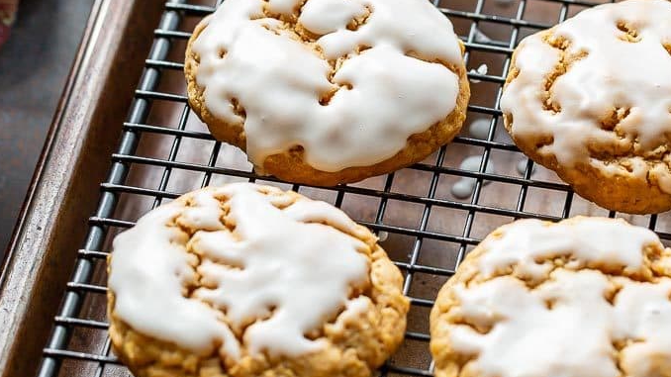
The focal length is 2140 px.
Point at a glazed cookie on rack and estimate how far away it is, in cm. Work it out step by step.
Position in the image: (252, 304)
Endpoints: (108, 297), (407, 309)
Apparent span = √((407 - 108)² + (309 - 297)²) = 299 px
True span ≈ 6.9 cm
Distance = focal length · true span / apparent span = 2140 · 6.9 / 299 = 49.4 cm
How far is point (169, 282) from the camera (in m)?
0.49
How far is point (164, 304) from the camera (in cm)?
49.0
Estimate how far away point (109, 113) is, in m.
0.56
